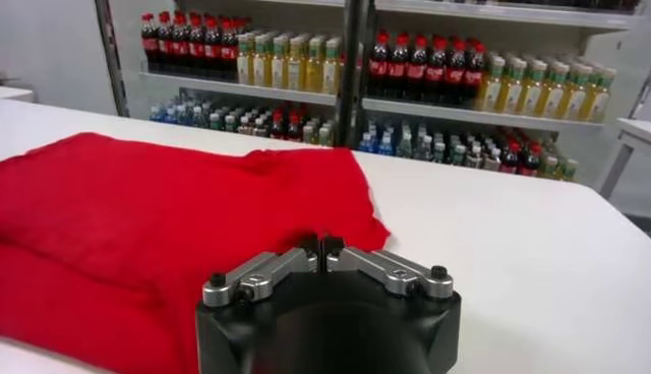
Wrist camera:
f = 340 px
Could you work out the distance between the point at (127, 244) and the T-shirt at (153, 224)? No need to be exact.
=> 4 cm.
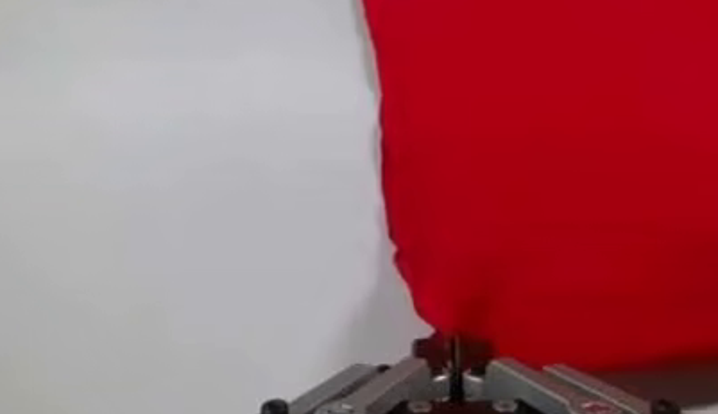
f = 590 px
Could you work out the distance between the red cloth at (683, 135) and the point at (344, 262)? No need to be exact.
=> 23 cm.
